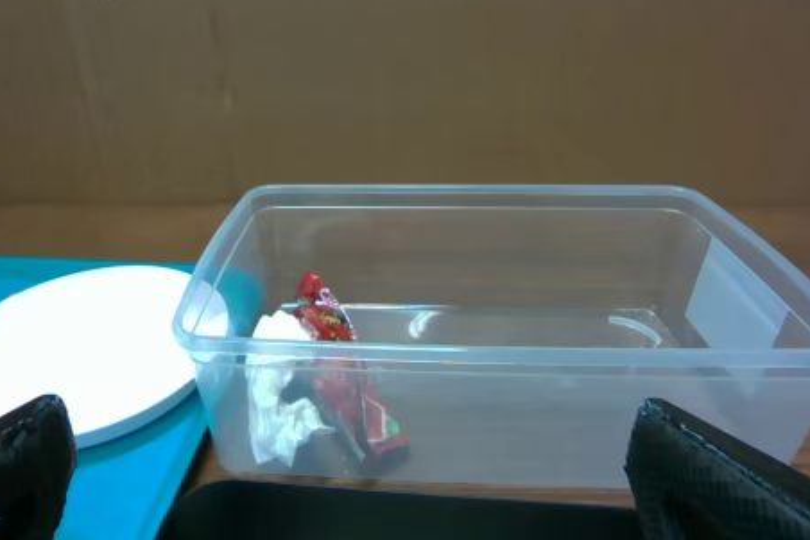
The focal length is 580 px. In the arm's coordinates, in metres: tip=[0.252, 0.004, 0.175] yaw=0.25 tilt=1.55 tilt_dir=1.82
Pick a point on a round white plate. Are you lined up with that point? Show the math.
Round white plate: pixel (72, 341)
Going straight down, the gripper lands: below the image
Gap right in the image ≈ -0.201 m
Gap up in the image ≈ 0.260 m
Image right, in the arm's axes = (cos(yaw), sin(yaw)) = (cos(0.25), sin(0.25)) = (0.969, 0.247)
Image up, in the arm's axes = (-sin(yaw), cos(yaw)) = (-0.247, 0.969)
Move = gap right × image right + gap up × image up = -0.201 × (0.969, 0.247) + 0.260 × (-0.247, 0.969) = (-0.259, 0.202) m
Goal = tip + move = (0.252, 0.004) + (-0.259, 0.202) = (-0.007, 0.206) m
Length of the move = √((-0.259)² + 0.202²) = 0.328 m
Lined up (within 0.02 m)? 0.328 ≥ 0.02, so no
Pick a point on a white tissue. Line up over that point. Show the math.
White tissue: pixel (284, 422)
Going straight down, the gripper lands: below the image
Gap right in the image ≈ -0.035 m
Gap up in the image ≈ 0.144 m
Image right, in the arm's axes = (cos(yaw), sin(yaw)) = (cos(0.25), sin(0.25)) = (0.969, 0.247)
Image up, in the arm's axes = (-sin(yaw), cos(yaw)) = (-0.247, 0.969)
Move = gap right × image right + gap up × image up = -0.035 × (0.969, 0.247) + 0.144 × (-0.247, 0.969) = (-0.069, 0.131) m
Goal = tip + move = (0.252, 0.004) + (-0.069, 0.131) = (0.183, 0.135) m
Length of the move = √((-0.069)² + 0.131²) = 0.148 m
Lined up already (within 0.02 m)? 0.148 ≥ 0.02, so no
